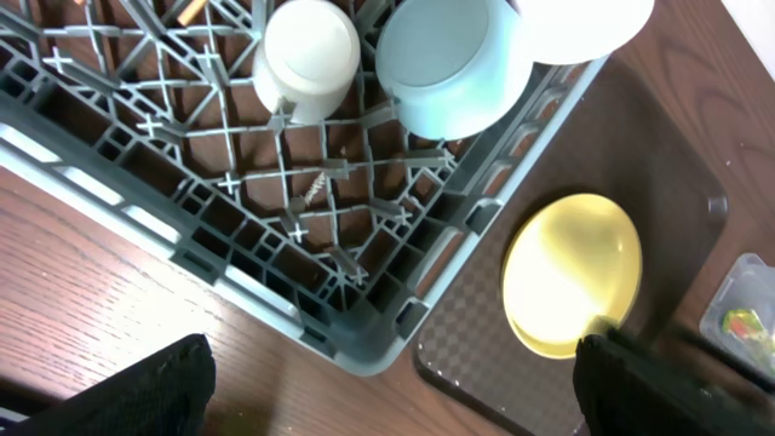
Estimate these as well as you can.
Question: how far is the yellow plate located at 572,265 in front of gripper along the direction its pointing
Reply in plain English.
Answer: 312 mm or so.

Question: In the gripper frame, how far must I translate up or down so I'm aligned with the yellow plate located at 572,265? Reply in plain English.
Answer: It's 175 mm down in the gripper's frame.

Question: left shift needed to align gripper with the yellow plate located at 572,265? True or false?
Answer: False.

